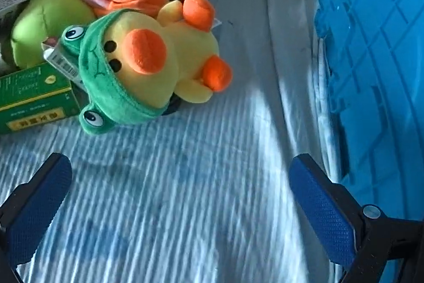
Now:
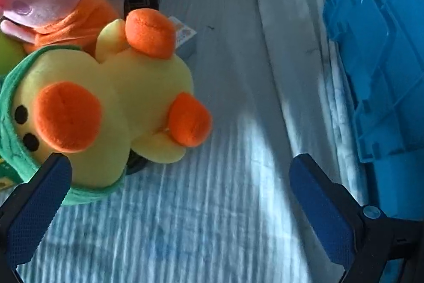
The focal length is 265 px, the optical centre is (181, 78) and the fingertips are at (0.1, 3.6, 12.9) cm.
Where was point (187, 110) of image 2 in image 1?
[216, 66]
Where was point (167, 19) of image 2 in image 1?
[210, 5]
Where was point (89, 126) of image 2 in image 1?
[160, 59]
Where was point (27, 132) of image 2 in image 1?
[113, 58]
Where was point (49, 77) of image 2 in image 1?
[134, 25]
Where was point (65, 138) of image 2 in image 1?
[145, 62]
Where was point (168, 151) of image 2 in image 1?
[200, 92]
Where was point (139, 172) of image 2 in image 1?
[172, 114]
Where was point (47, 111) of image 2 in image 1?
[137, 42]
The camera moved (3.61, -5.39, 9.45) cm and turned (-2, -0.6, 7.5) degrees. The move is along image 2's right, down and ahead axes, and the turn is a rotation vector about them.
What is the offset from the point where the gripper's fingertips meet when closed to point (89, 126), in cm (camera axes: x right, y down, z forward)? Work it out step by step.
Same point in image 1: (160, 59)
Lens distortion: small
With the camera's turn undone = (160, 59) rotated by (2, 0.6, -7.5) degrees = (160, 52)
Parallax in y = 52 - 126 = -74 px
Pixels from centre = 52 - 78 = -26 px
Depth = (focal length * move down - pixels from centre * move ahead) / parallax = (265 * (-5.39) - (-26) * 9.45) / (-74) = (-1428.35 - (-245.7)) / (-74) = -1182.65 / (-74) = 16.0 cm
Right of the camera: about -5.8 cm
Down from the camera: about 3.0 cm
Offset = (right, down, depth) - fingertips = (-5.8, 3.0, 16.0) - (0.1, 3.6, 12.9) = (-5.9, -0.6, 3.1) cm
Between the fingers? no
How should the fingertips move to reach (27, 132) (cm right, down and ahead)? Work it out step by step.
Same point in image 1: (113, 58)
Lens distortion: too large to triangulate
Depth: about 14.6 cm
Right of the camera: about -9.8 cm
Down from the camera: about 3.5 cm
Offset = (right, down, depth) - fingertips = (-9.8, 3.5, 14.6) - (0.1, 3.6, 12.9) = (-9.9, -0.1, 1.7) cm
Between the fingers? no
